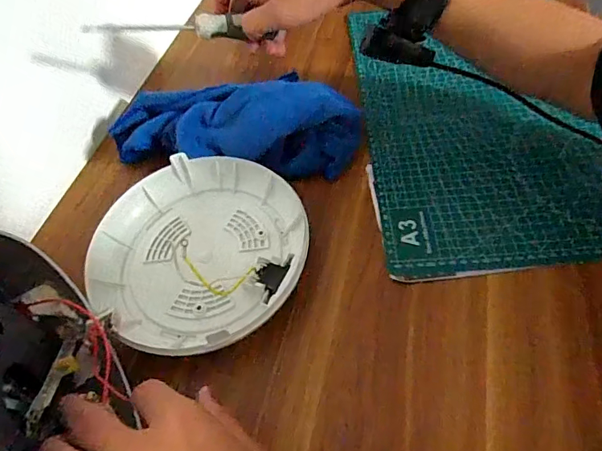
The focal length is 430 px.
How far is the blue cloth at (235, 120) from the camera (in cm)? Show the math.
Edge pixels: (120, 115), (361, 141)
Real size ≈ 27.0 cm
Apparent size = √((361 − 120)² + (141 − 115)²) = 242 px
Distance = focal length × real size ÷ apparent size = 430 × 27.0 ÷ 242 = 48.0 cm
